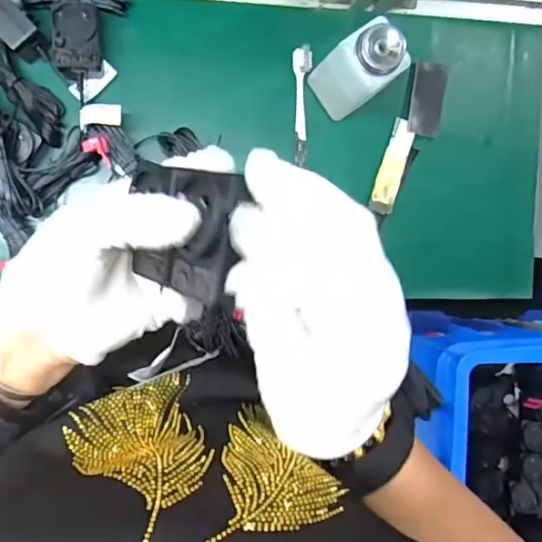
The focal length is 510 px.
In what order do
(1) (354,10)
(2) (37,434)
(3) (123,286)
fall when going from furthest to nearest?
(1) (354,10), (3) (123,286), (2) (37,434)

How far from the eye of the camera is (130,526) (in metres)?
0.181

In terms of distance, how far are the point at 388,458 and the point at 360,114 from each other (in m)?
0.356

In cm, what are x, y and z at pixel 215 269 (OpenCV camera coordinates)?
(-2.3, -0.1, 21.3)

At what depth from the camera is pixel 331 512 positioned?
8.44 inches

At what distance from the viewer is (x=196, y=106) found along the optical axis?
1.645 feet

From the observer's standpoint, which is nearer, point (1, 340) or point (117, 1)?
point (1, 340)

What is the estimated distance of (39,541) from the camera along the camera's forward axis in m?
0.168

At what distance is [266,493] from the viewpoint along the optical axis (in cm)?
21.5

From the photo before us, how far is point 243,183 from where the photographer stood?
0.688ft

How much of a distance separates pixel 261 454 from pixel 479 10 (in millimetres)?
502

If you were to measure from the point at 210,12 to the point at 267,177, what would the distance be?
1.167ft

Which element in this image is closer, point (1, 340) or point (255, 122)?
point (1, 340)

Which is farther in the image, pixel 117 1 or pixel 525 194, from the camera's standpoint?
pixel 525 194

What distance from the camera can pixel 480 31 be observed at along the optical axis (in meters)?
0.530

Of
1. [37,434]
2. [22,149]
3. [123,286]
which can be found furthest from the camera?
[22,149]

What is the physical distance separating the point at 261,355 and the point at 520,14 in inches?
19.76

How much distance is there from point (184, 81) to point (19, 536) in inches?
16.88

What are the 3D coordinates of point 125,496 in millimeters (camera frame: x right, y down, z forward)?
(-56, 86, 194)

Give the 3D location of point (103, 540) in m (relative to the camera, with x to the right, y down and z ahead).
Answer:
(-0.057, 0.092, 0.172)

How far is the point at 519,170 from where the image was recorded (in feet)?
1.757

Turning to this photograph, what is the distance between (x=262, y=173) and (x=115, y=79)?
33.5cm

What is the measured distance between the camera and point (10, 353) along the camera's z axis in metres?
0.248
